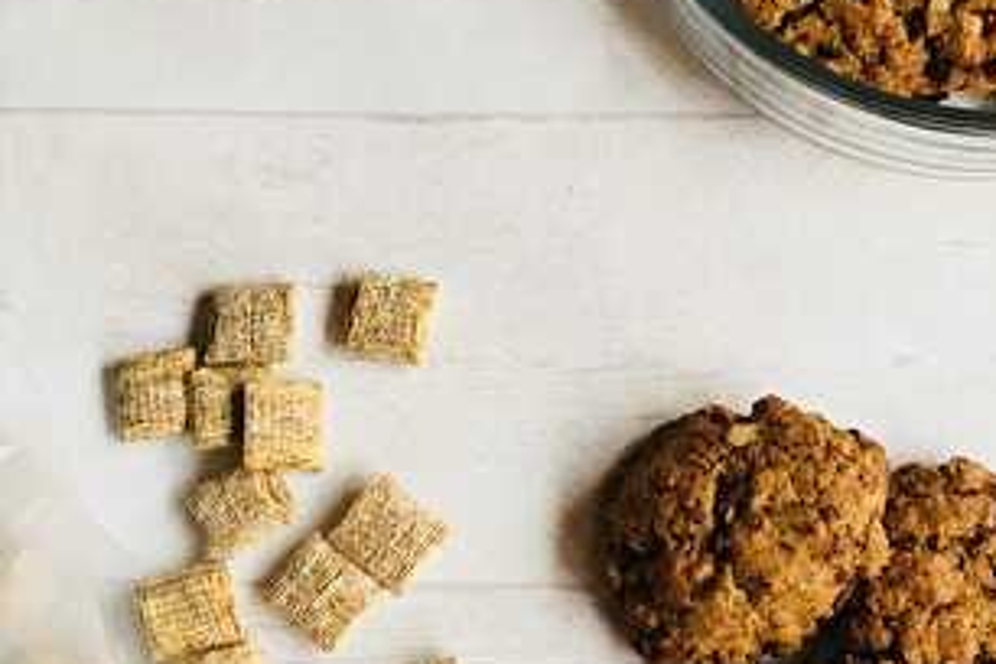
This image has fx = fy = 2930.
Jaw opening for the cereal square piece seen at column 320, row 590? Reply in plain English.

roughly 2.4 cm

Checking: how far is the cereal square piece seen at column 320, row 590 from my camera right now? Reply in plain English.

I'd estimate 75.3 cm.

